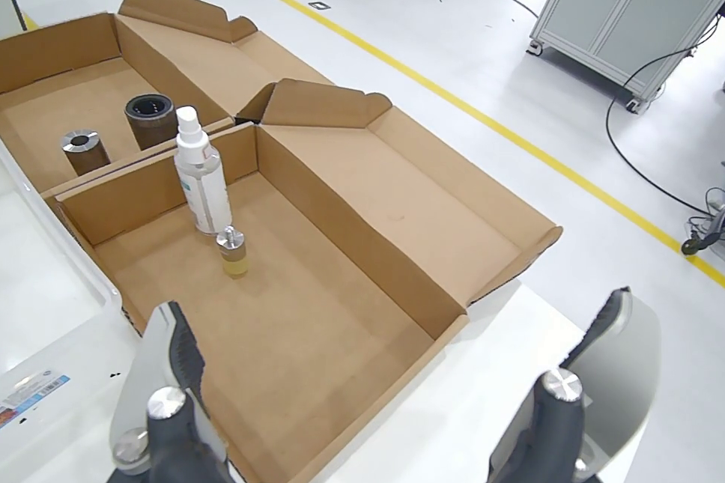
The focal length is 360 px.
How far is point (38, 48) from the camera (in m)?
0.451
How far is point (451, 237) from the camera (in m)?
0.421
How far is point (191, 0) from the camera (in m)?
0.561
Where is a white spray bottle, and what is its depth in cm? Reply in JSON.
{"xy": [202, 180], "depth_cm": 33.3}
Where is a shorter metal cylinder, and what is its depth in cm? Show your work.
Pixel: (85, 151)
Endpoints: (67, 158), (102, 142)
Size in pixels = √((102 − 67)² + (158 − 142)²) = 38 px
Physical size ≈ 3.9 cm
Distance from the camera = focal length × physical size / size in pixels = 360 × 3.9 / 38 = 36.9 cm
